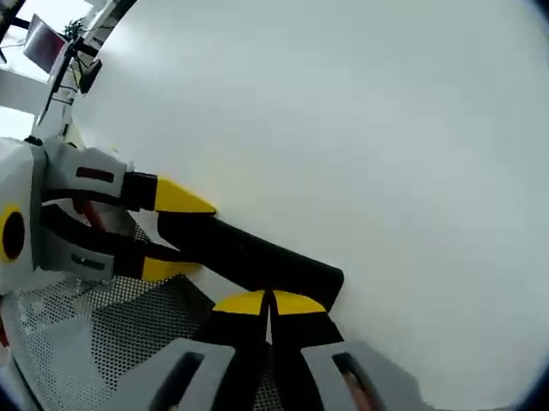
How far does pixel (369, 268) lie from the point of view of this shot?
121 mm
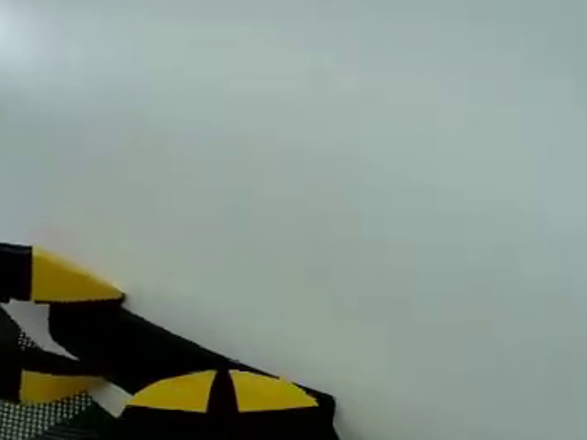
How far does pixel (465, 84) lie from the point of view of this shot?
132 mm
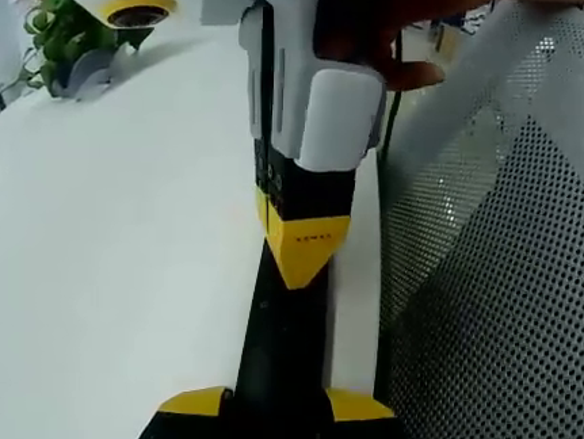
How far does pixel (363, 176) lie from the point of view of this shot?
215 mm
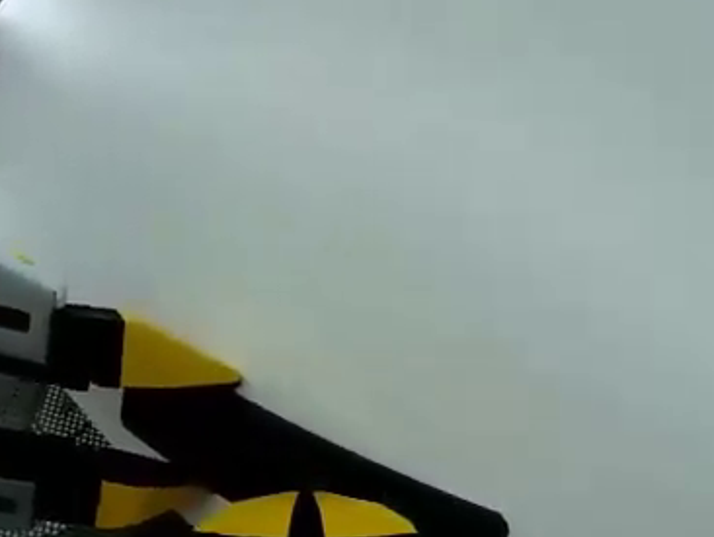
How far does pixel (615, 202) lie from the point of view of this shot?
124 mm
